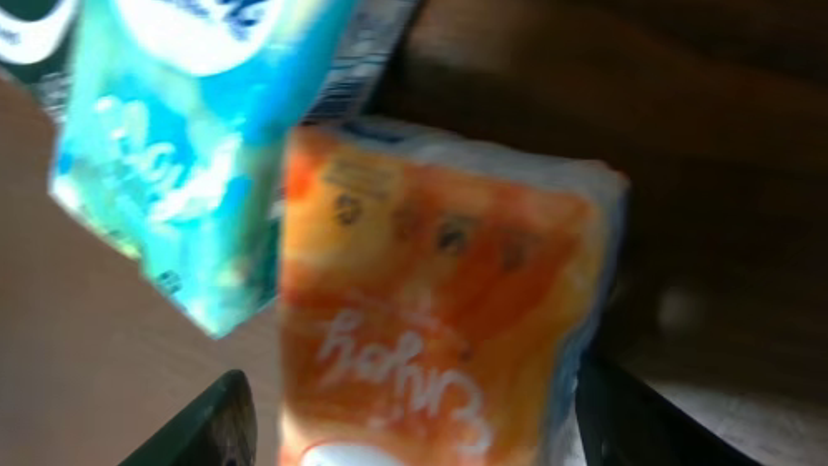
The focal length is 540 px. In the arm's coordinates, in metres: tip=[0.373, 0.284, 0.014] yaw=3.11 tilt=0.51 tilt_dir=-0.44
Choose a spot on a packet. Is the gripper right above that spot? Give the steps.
Packet: pixel (449, 232)
Going straight down, the gripper lands at: (398, 408)
Offset right in the image ≈ 0.013 m
Offset up in the image ≈ 0.035 m
Image right, in the arm's axes = (cos(yaw), sin(yaw)) = (cos(3.11), sin(3.11)) = (-1.000, 0.032)
Image up, in the arm's axes = (-sin(yaw), cos(yaw)) = (-0.032, -1.000)
Move = offset right × image right + offset up × image up = 0.013 × (-1.000, 0.032) + 0.035 × (-0.032, -1.000) = (-0.014, -0.035) m
New position = tip + move = (0.373, 0.284) + (-0.014, -0.035) = (0.359, 0.249) m
Length of the move = √((-0.014)² + (-0.035)²) = 0.038 m
Lined up (within 0.02 m)? 0.038 ≥ 0.02, so no
